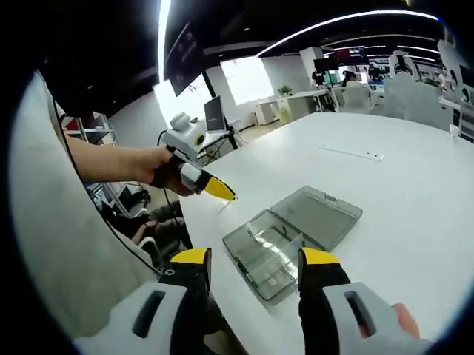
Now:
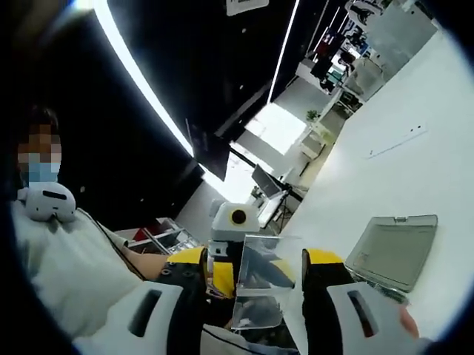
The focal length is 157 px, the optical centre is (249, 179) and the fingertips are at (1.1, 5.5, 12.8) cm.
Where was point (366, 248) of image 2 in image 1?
[293, 205]
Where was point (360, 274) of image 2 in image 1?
[284, 222]
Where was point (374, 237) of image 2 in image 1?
[302, 200]
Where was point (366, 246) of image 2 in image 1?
[293, 204]
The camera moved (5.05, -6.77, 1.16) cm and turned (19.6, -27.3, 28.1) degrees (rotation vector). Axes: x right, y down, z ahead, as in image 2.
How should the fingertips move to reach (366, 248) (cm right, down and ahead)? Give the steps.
Match in image 1: (293, 205)
Lens distortion: too large to triangulate
Depth ≈ 21.5 cm
Right of the camera ≈ 22.6 cm
Down from the camera ≈ 13.1 cm
From the fingertips = (right, down, depth) − fingertips = (22.6, 13.1, 21.5) − (1.1, 5.5, 12.8) = (21.5, 7.6, 8.7) cm
Would the fingertips close on that exact spot? no
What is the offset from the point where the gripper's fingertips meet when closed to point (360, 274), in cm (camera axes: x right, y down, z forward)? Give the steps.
Match in image 1: (284, 222)
Lens distortion: too large to triangulate
Depth ≈ 17.5 cm
Right of the camera ≈ 18.6 cm
Down from the camera ≈ 15.9 cm
From the fingertips = (right, down, depth) − fingertips = (18.6, 15.9, 17.5) − (1.1, 5.5, 12.8) = (17.5, 10.4, 4.7) cm
Would the fingertips close on that exact spot? no
